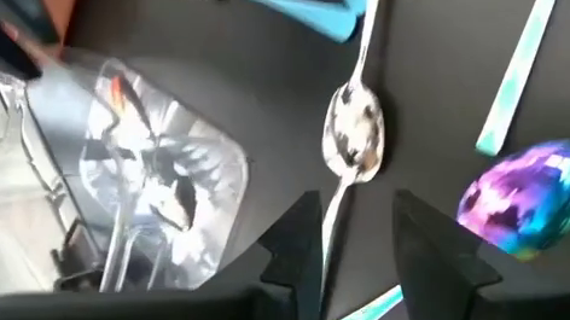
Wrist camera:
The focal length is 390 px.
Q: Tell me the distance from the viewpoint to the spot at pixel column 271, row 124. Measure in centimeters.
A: 28.6 centimeters.
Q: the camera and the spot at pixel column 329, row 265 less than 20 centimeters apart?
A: No.
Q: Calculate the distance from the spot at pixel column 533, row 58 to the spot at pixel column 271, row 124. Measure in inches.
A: 6.7 inches.
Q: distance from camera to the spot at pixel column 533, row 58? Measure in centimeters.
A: 17.4 centimeters.
